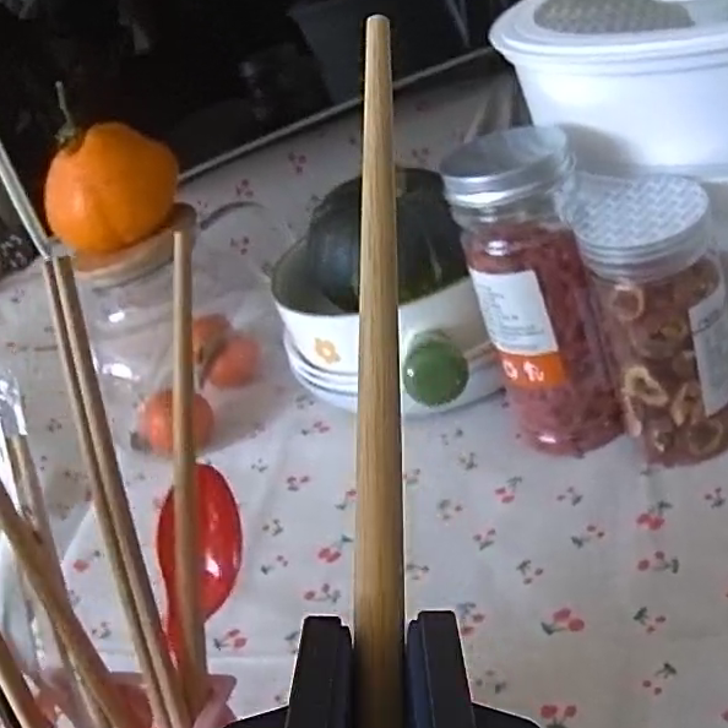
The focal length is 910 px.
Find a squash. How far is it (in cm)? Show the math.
Pixel: (115, 180)
Opposite edges: (89, 254), (130, 128)
Span in pixels = sqrt((130 - 89)**2 + (254 - 128)**2) = 133 px
Real span ~ 7.5 cm
Distance = focal length * real span / span in pixels = 910 * 7.5 / 133 = 51.3 cm
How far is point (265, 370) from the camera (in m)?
0.585
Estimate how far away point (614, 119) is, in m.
0.371
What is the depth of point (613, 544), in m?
0.373
